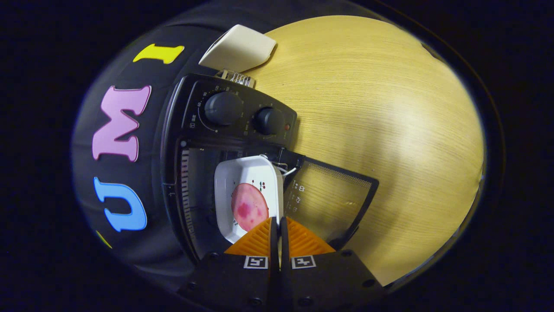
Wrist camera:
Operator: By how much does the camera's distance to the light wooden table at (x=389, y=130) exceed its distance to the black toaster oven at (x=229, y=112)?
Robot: Approx. 1.1 inches.
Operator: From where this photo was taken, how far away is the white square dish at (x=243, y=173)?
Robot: Approx. 8.0 inches.
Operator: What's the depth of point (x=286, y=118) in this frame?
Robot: Approx. 7.7 inches.
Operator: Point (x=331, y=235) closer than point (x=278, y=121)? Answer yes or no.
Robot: No.
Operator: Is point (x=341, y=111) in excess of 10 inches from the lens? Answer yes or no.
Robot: No.
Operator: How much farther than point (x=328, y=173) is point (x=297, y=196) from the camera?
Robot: Approx. 1.3 inches.
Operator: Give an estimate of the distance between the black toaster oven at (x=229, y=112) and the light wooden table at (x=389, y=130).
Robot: Approx. 7.8 inches.
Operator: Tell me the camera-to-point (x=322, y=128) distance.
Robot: Approx. 8.4 inches.
